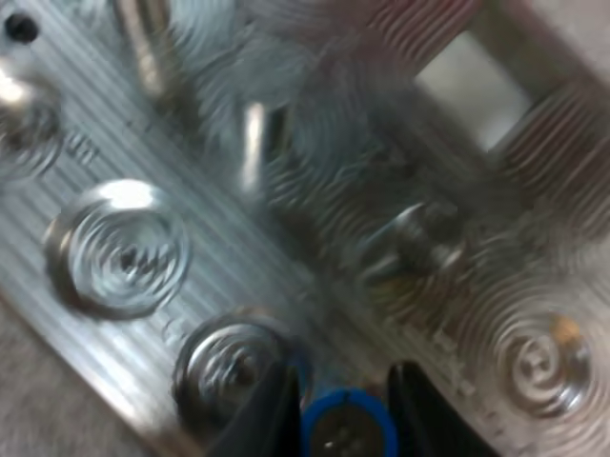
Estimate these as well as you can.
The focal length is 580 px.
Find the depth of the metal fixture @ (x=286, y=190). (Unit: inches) roughly 7.1 inches
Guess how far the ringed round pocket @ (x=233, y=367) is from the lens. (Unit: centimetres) roughly 17.4 centimetres
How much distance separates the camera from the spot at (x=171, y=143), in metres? roughly 0.178 metres
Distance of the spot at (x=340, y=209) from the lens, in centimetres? roughly 18.1 centimetres
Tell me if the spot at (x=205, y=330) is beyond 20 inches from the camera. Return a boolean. false
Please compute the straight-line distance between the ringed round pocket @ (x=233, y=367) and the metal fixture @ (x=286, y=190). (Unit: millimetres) roughly 56 millimetres
